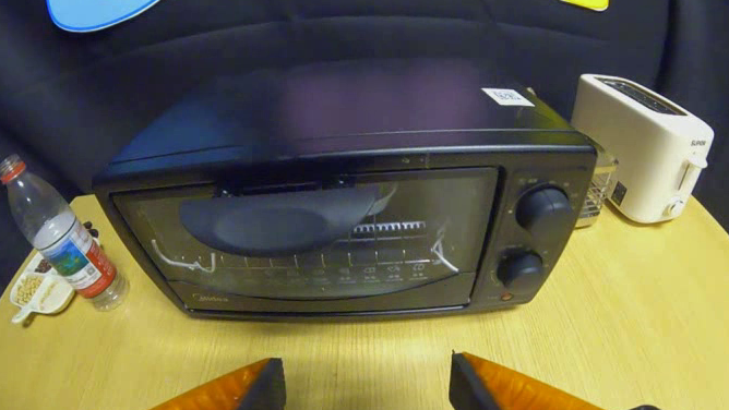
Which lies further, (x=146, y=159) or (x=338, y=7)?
(x=338, y=7)

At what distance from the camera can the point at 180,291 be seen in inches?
9.70

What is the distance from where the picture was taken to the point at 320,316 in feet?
0.88

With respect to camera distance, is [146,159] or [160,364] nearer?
[146,159]

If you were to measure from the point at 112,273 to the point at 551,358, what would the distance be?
43.7 centimetres

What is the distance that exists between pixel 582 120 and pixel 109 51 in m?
0.83

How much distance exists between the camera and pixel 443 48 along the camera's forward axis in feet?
1.78

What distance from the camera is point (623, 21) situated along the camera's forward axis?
0.50m

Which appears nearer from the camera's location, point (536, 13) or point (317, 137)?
point (317, 137)

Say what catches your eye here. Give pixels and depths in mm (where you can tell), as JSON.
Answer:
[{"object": "white toaster", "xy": [644, 146], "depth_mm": 329}, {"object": "toaster oven", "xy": [349, 206]}, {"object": "round table", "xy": [673, 325]}, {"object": "water bottle", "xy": [60, 236]}, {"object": "small cup", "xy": [39, 291]}]

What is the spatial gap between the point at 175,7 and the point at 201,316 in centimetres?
54.3

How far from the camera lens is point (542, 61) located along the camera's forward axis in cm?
56.8

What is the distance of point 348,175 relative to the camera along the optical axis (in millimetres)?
176

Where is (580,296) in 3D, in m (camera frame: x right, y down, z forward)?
(0.214, 0.103, 0.290)

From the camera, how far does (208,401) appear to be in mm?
98

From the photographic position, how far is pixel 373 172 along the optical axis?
6.92 inches

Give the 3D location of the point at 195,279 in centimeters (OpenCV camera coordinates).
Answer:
(-12.5, 6.3, 23.4)

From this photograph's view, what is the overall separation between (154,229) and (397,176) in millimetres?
158
